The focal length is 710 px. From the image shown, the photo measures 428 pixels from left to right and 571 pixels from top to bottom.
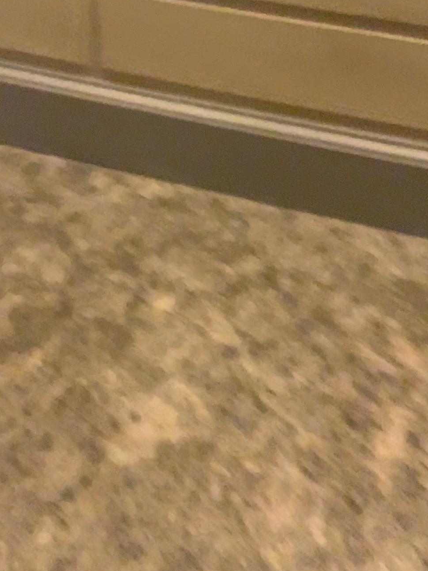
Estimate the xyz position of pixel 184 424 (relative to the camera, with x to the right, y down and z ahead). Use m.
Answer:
(-0.07, 0.32, 1.66)

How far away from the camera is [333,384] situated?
1.81 meters

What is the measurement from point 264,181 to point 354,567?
4.42 ft

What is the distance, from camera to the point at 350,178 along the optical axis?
2.33m

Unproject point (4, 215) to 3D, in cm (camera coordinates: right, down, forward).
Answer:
(-67, -22, 225)

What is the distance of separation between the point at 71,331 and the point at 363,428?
30.5 inches

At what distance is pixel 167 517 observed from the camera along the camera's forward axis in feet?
4.81

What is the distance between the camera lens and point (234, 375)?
180 centimetres

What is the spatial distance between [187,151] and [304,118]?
0.41 metres

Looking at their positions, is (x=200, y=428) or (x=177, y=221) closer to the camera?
(x=200, y=428)

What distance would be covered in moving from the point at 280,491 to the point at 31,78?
1667 millimetres

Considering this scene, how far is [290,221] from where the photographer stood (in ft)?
7.76

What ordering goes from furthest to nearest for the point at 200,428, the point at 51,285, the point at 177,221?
the point at 177,221
the point at 51,285
the point at 200,428

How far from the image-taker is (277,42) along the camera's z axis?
2.18m

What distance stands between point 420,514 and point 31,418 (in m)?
0.87

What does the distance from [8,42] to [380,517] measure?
193cm

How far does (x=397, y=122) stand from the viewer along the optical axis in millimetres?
2227

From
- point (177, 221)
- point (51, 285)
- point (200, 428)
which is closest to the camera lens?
point (200, 428)

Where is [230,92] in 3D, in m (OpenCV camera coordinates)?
(0.06, -0.64, 2.32)

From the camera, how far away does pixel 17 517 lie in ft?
4.69

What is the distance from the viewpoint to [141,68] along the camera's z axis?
2.35 meters
